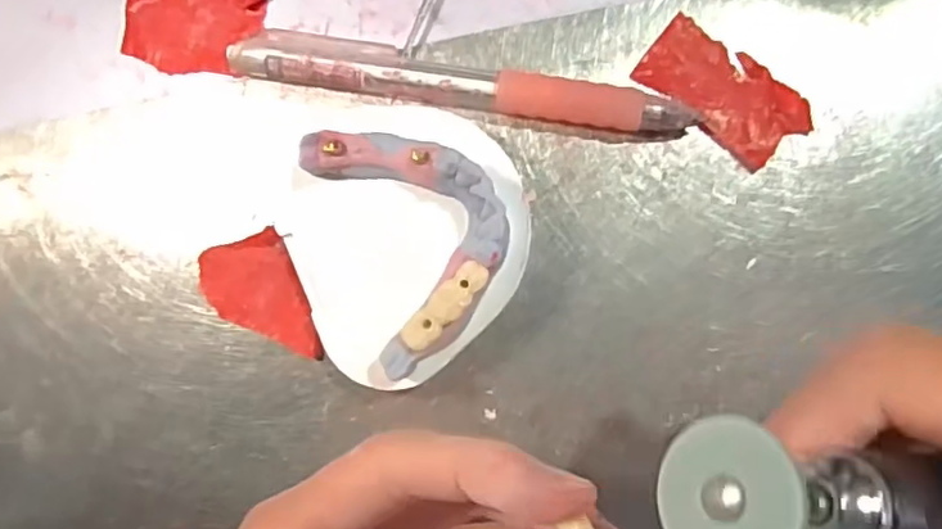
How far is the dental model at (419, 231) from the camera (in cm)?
20.5
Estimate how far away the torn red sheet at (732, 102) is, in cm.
20.9
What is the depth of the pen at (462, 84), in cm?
21.3
